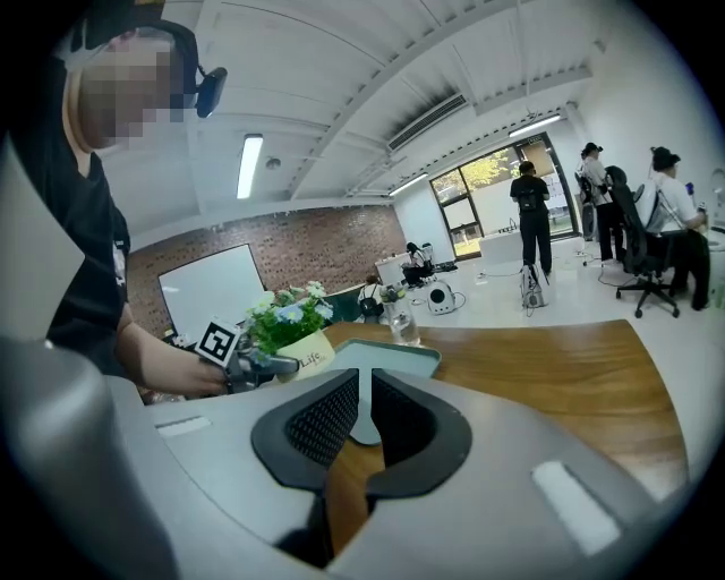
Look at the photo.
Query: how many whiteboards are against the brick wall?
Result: there's one whiteboard against the brick wall.
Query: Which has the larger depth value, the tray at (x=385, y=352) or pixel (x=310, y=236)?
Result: Pixel (x=310, y=236)
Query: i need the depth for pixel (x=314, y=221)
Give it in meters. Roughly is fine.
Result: 3.5 metres
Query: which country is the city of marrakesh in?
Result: marrakesh is in morocco.
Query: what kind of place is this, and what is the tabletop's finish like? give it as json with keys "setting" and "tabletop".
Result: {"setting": "indoor workspace", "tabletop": "brown wood grain"}
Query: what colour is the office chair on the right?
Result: black
